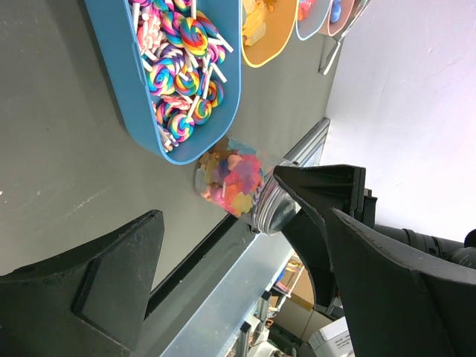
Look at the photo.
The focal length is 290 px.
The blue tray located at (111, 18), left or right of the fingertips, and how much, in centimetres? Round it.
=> Left: 7 centimetres
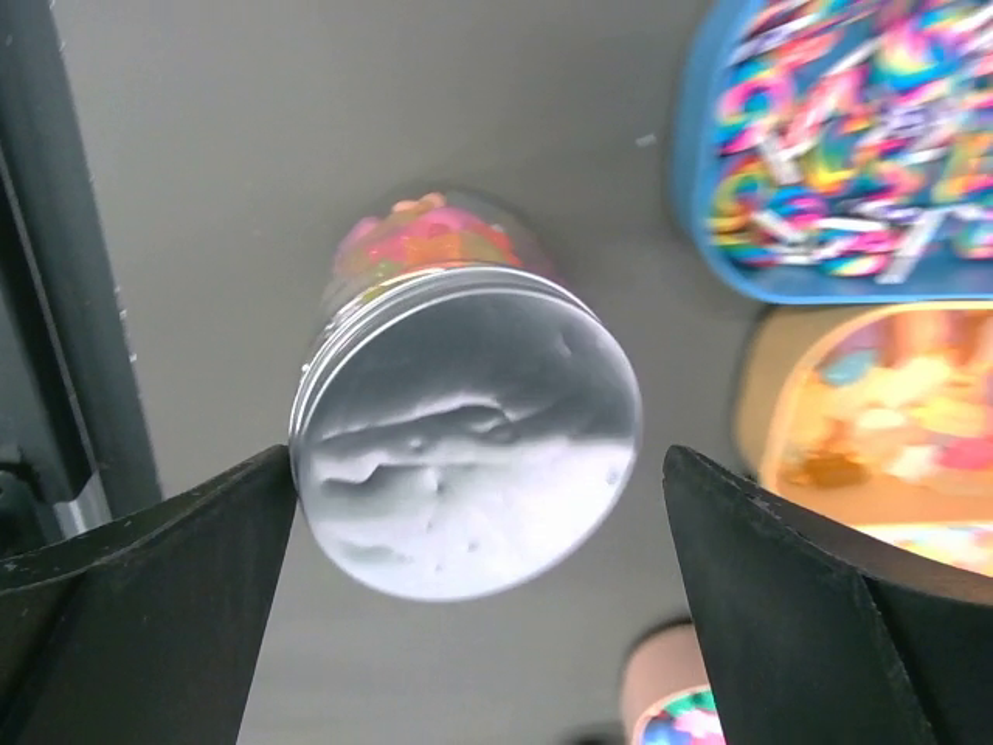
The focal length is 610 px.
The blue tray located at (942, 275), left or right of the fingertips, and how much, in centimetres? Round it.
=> Right: 16 centimetres
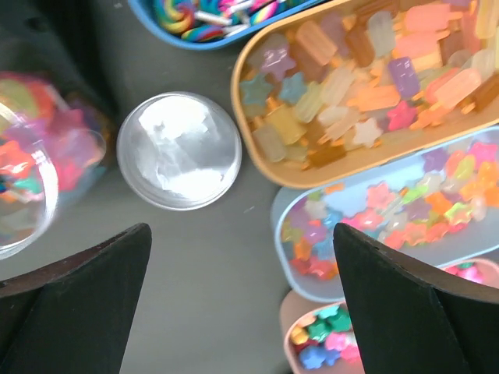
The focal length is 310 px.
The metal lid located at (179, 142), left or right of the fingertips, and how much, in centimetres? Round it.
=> Left: 5 centimetres
